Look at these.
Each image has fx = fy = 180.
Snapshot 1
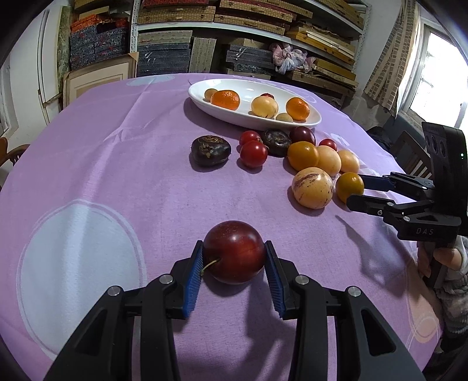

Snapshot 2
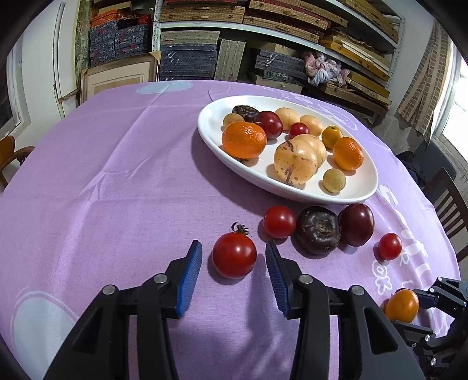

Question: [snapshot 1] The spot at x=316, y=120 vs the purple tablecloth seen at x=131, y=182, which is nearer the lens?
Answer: The purple tablecloth seen at x=131, y=182

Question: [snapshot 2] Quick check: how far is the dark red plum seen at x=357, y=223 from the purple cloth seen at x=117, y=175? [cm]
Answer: Around 24.5 cm

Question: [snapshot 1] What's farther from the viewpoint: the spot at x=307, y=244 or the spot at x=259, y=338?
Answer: The spot at x=307, y=244

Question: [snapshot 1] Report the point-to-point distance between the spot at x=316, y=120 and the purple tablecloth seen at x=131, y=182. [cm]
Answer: Around 31.3 cm

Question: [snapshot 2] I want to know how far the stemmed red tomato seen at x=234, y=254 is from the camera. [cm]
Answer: Around 10.7 cm

